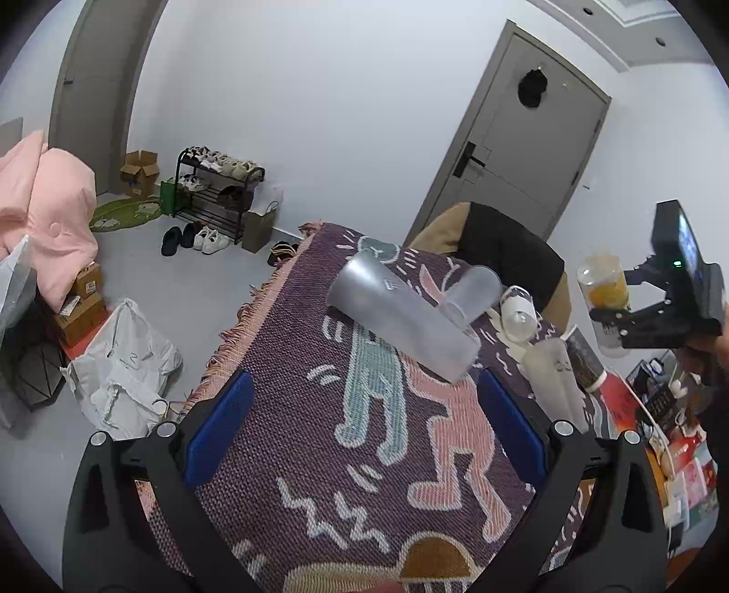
Q1. How far away does the dark chair near (510, 256) sit from the point where this was shot (centimetres)?
A1. 63.2

Q2. In this picture, how far from the camera is the tall pale cup near (553, 381) (centimetres)?
A2. 32.0

Q3. Is the long frosted cup near (401, 319) in excess of 80 cm from the lens?
A3. No.

Q4. What's the additional depth of the point at (373, 133) compared with the point at (271, 390) (centimetres)?
A4. 125.1

Q5. How far is the shorter frosted cup near (472, 292) from where the picture was taken (centimetres)?
A5. 43.3

Q6. How much farther from the viewer is the point at (146, 169) than the point at (212, 344) (centimetres)?
A6. 49.7

Q7. Estimate depth: the patterned cloth near (319, 456). I need it in centimetres.
A7. 19.8

